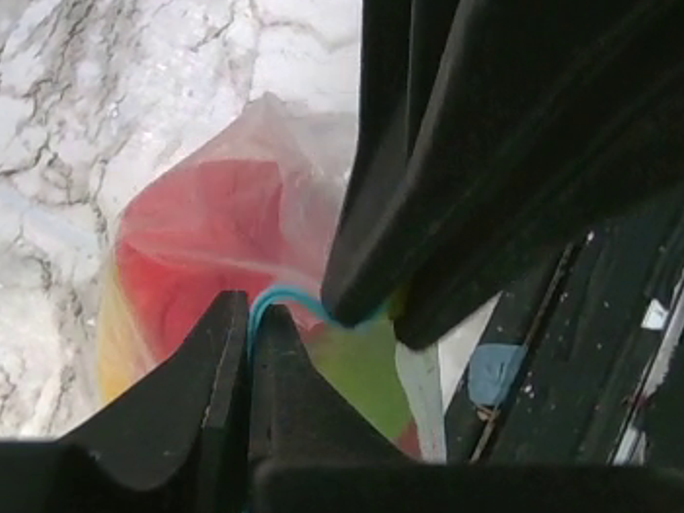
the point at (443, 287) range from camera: 5 inches.
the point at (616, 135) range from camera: 3 inches.
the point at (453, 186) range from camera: 4 inches.
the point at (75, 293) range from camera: 14 inches.
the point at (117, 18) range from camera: 14 inches.
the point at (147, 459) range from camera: 3 inches.
